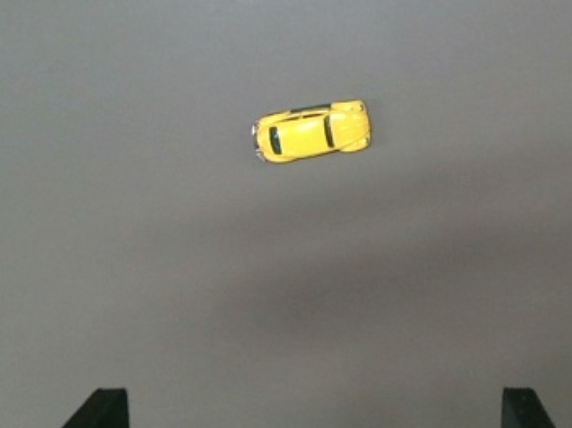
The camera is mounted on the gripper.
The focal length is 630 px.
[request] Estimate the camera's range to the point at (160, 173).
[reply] 62.7 cm.
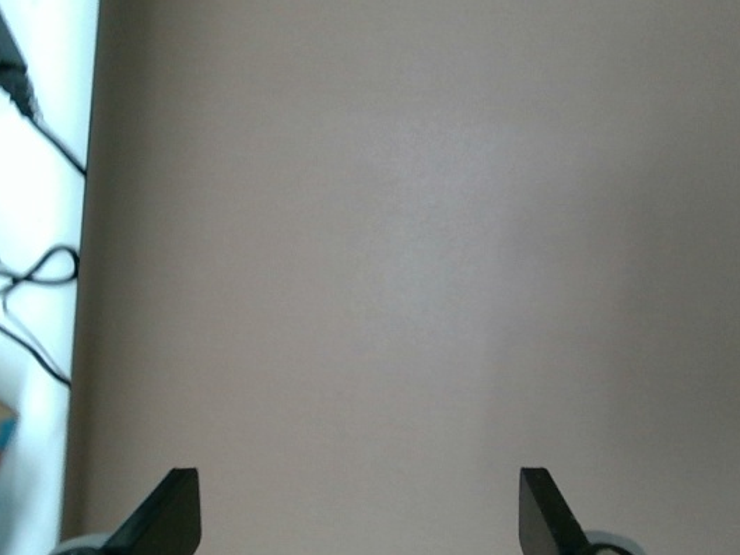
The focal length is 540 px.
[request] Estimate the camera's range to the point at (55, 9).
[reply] 51.5 cm.
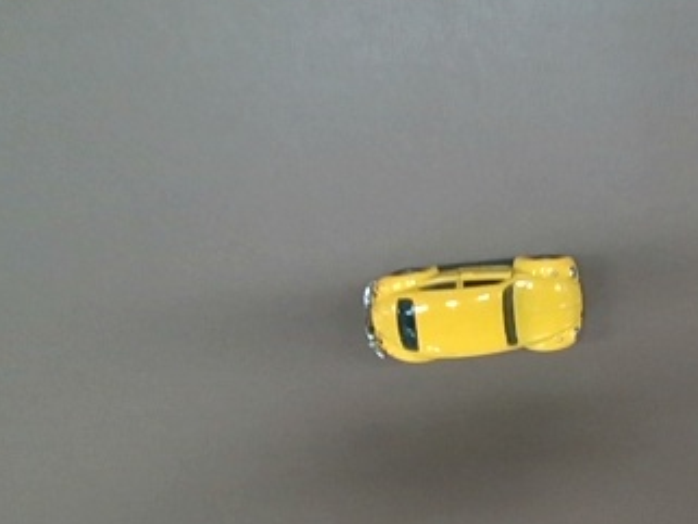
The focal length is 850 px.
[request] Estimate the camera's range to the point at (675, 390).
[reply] 42.2 cm.
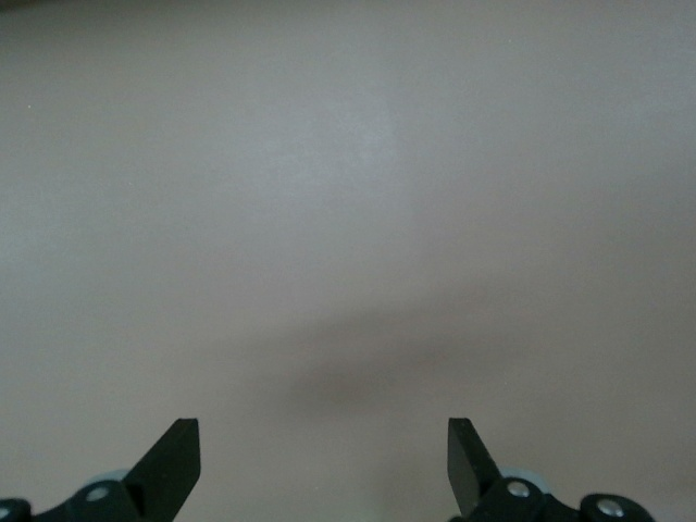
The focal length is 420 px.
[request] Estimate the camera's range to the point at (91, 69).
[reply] 57.4 cm.
